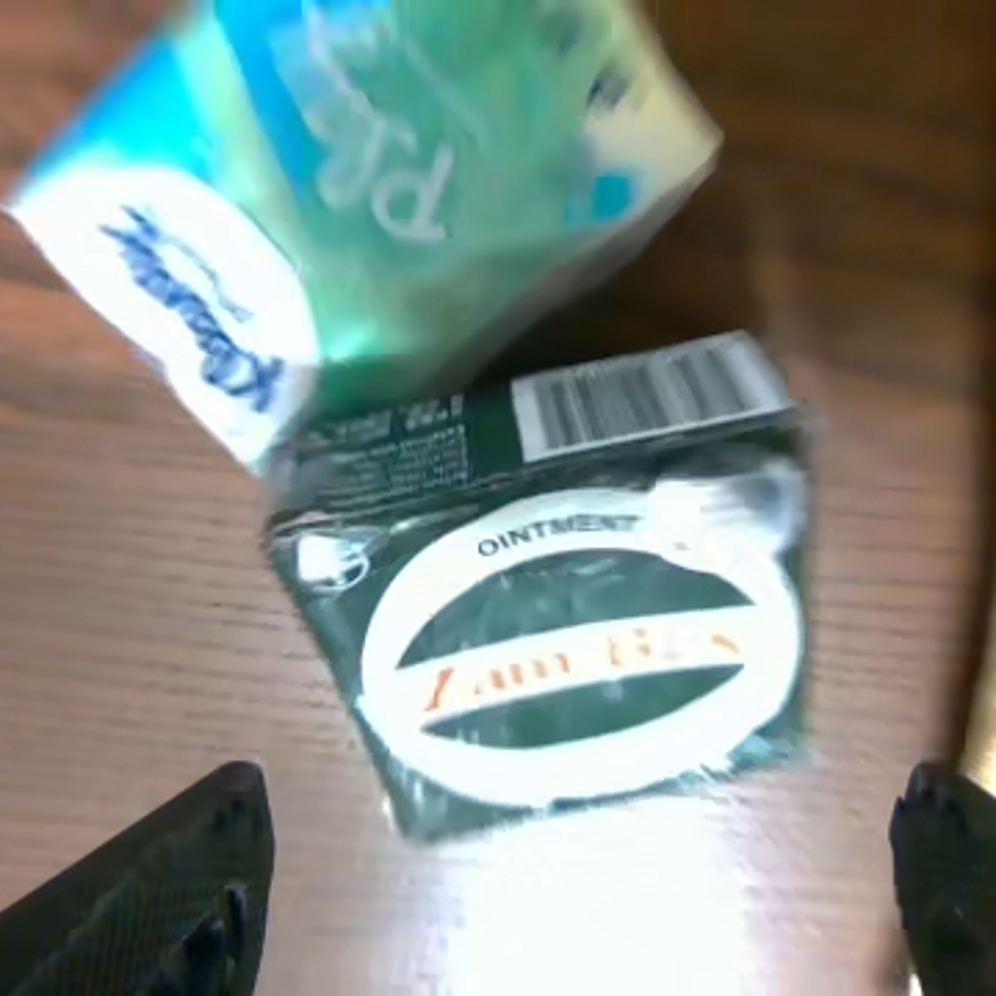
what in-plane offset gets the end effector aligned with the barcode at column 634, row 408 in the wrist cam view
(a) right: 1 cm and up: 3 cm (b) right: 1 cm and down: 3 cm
(a) right: 1 cm and up: 3 cm
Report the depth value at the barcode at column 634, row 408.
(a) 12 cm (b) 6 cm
(a) 12 cm
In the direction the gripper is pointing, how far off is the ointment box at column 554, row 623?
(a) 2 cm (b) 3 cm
(b) 3 cm
